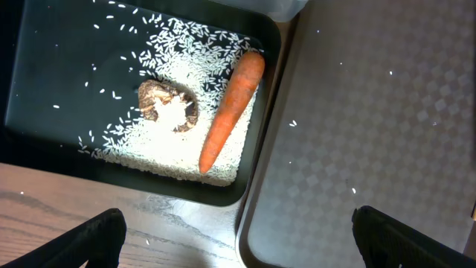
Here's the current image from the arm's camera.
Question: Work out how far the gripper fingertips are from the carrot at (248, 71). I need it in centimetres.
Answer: Close to 16.6 cm.

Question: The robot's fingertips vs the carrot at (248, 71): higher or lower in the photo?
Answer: The robot's fingertips are lower in the photo.

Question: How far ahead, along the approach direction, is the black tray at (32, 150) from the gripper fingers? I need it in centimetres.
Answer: It's 14.7 cm.

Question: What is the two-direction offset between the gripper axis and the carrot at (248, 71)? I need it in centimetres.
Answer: The sideways and vertical offset from the gripper's axis to the carrot at (248, 71) is 0.9 cm to the right and 2.5 cm up.

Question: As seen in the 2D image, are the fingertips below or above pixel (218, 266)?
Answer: The fingertips appear above pixel (218, 266) in the 2D image.

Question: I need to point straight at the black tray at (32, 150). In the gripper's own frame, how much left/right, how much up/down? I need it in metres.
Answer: Move the gripper 0.218 m to the left and 0.053 m down.

